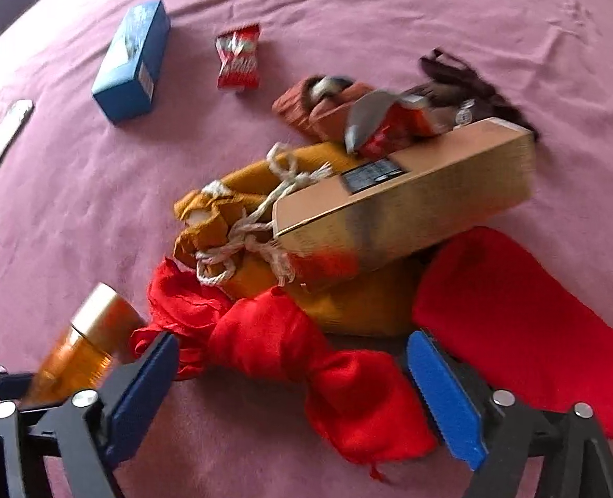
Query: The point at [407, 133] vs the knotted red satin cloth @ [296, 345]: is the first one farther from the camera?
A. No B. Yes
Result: B
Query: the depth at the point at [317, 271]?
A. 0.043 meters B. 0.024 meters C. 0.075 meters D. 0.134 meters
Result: D
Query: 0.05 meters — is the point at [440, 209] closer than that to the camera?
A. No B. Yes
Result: A
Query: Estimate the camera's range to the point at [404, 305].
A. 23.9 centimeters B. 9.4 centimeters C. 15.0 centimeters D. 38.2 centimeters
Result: C
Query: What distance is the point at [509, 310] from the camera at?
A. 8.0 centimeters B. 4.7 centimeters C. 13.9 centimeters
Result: C
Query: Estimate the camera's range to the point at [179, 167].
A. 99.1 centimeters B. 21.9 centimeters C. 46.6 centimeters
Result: B
